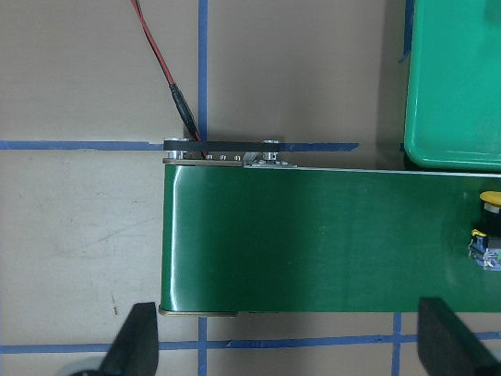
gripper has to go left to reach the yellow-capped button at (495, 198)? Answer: Nope.
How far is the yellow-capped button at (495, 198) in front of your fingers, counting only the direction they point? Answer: 11.5 inches.
